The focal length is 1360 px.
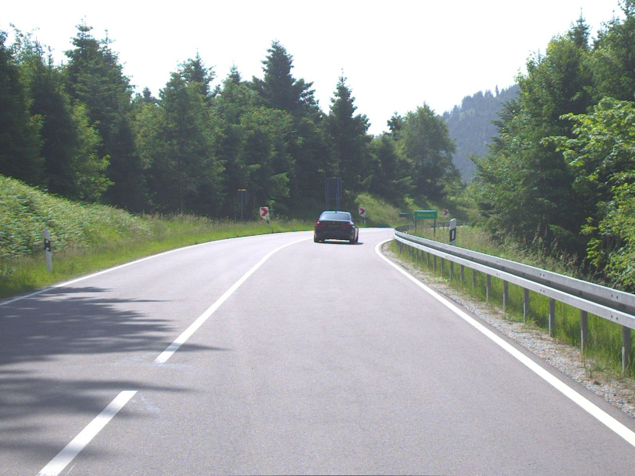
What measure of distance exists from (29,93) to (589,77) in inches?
857

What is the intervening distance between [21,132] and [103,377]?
1664 inches

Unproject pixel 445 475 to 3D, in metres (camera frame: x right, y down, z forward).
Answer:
(0.73, 1.34, 7.70)

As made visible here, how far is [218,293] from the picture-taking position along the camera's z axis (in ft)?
73.4

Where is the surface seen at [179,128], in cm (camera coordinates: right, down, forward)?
(-813, -638, 7995)

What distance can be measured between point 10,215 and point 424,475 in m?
28.5

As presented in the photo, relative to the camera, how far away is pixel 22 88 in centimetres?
5466

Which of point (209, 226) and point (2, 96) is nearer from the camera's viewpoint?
point (2, 96)

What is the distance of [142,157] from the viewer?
72886 mm

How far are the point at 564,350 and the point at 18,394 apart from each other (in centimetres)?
625

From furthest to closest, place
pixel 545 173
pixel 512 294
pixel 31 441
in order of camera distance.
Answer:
pixel 545 173 > pixel 512 294 > pixel 31 441

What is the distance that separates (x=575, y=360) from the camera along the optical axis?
44.8ft

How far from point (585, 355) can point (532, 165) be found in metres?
32.3

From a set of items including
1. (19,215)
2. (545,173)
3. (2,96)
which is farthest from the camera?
(2,96)

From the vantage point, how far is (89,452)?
326 inches

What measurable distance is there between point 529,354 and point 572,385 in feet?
7.47

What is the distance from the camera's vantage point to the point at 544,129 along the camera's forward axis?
4666cm

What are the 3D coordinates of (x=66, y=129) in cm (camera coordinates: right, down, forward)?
(-1071, -462, 5815)

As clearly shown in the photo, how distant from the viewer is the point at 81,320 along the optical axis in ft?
57.8

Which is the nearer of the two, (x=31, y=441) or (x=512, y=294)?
(x=31, y=441)

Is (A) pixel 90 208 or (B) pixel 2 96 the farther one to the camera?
(B) pixel 2 96

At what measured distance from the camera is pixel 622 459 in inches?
324

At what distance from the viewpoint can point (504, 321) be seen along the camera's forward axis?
18156 mm
